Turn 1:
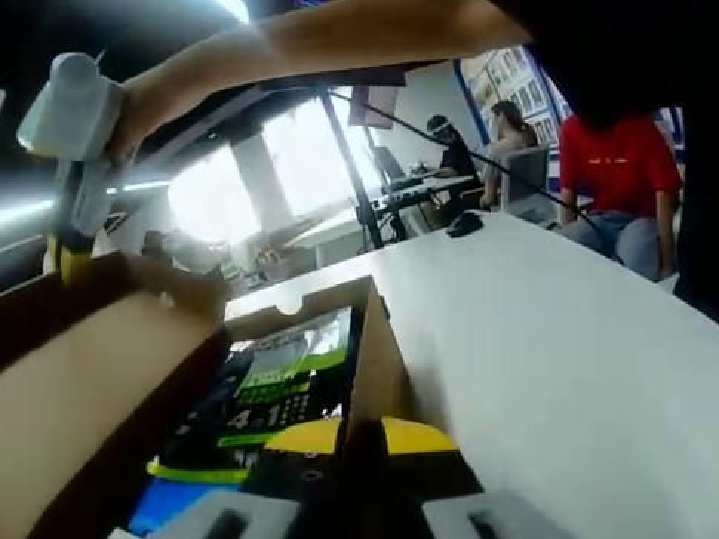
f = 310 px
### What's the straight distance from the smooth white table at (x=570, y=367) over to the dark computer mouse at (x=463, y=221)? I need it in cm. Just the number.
55.1

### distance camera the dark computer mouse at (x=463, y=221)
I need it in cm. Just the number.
70.7

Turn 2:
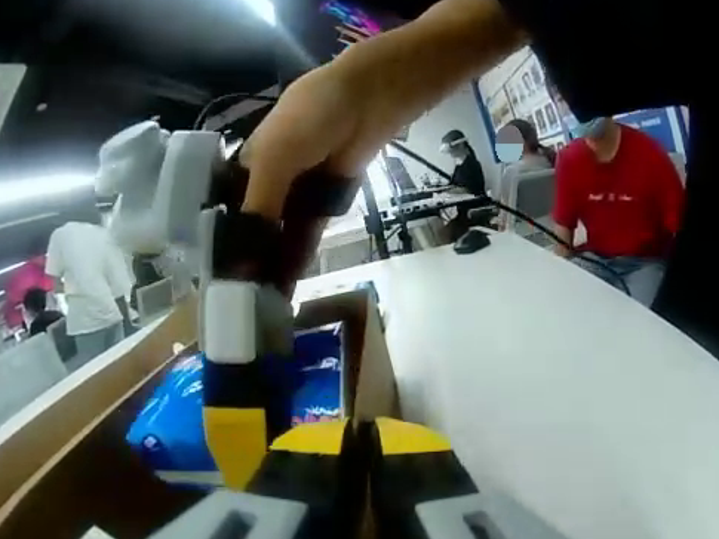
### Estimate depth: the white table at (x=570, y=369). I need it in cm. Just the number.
21.4

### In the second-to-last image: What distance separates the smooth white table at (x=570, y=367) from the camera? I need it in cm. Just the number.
19.5

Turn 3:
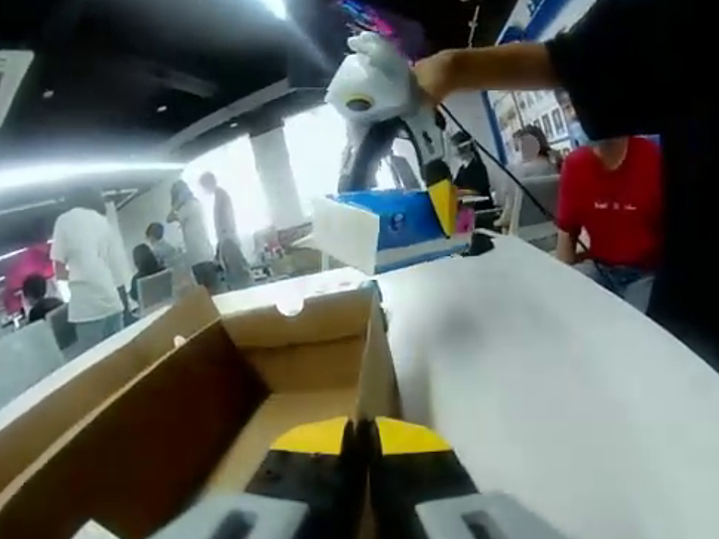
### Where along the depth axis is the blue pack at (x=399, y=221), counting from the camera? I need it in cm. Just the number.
25.1

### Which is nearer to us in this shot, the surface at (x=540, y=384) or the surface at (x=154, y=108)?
surface at (x=540, y=384)

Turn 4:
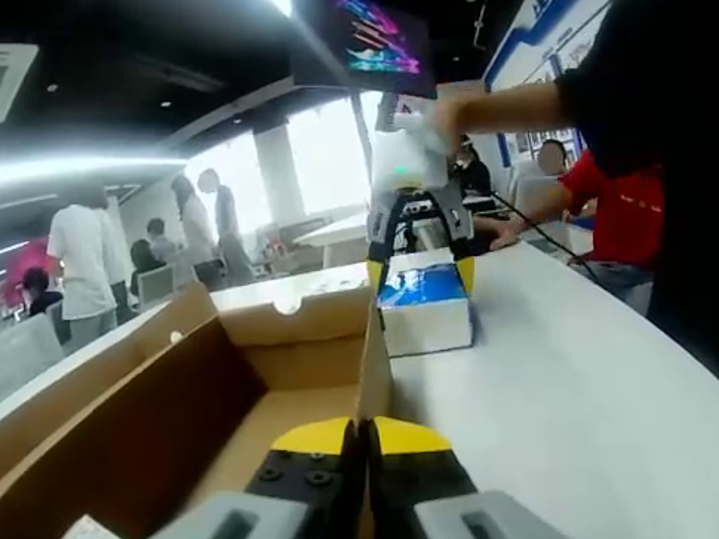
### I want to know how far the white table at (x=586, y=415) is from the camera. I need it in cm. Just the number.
16.8

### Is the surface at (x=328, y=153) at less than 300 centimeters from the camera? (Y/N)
N

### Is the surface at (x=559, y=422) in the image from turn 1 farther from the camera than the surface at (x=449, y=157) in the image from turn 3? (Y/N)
N

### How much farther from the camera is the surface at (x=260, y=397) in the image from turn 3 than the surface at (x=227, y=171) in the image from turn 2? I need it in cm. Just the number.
13.9

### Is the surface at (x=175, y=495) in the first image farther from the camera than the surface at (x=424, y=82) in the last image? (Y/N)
N

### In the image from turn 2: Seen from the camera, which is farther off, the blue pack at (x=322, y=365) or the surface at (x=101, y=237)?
surface at (x=101, y=237)

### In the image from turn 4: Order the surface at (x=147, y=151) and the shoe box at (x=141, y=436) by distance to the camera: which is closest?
shoe box at (x=141, y=436)

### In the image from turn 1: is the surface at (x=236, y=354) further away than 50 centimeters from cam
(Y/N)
N

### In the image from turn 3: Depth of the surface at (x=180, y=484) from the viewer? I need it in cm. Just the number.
15.5

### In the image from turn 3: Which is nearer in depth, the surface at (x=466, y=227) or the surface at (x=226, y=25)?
surface at (x=466, y=227)

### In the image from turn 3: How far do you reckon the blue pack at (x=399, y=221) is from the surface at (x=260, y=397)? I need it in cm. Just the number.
22.6

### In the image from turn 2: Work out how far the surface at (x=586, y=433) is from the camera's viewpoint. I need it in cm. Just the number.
14.6

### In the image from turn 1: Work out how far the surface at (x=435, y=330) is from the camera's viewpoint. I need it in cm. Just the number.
33.5

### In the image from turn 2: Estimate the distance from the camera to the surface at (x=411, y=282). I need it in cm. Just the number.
58.7

